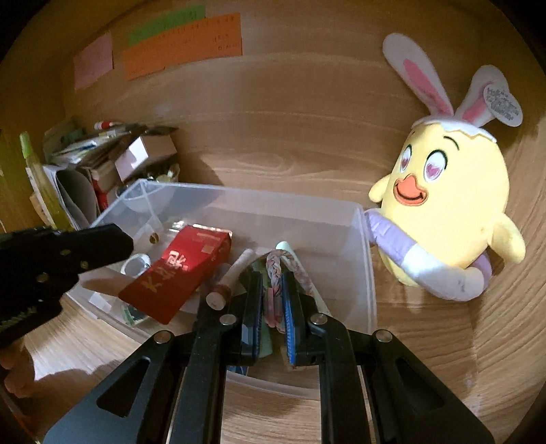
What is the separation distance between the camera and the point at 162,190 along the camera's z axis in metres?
0.22

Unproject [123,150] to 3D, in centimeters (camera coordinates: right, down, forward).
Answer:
(-20.5, -10.6, 22.9)

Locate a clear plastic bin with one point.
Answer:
[365,273]

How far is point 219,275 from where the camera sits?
0.19m

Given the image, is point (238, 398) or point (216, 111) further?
point (216, 111)

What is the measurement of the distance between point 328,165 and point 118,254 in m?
0.26

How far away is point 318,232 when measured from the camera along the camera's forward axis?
0.702 feet

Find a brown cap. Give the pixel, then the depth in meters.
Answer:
(221, 291), 0.145 meters

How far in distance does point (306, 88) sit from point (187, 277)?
0.24 metres

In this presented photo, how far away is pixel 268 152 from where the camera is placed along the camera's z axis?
0.914 feet

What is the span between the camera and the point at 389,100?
0.625 ft

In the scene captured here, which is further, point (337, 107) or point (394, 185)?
point (337, 107)

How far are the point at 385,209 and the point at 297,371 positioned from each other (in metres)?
0.17

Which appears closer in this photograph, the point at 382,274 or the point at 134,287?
the point at 134,287

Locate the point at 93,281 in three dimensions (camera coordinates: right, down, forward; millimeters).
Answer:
(-148, 46, 127)

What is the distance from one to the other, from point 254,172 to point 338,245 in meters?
0.16

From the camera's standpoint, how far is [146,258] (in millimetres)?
195

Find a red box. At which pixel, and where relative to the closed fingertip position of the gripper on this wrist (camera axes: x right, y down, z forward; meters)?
(184,270), offset (-0.078, 0.003, 0.050)

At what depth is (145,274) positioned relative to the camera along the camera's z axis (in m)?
0.16

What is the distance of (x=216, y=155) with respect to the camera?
0.30m
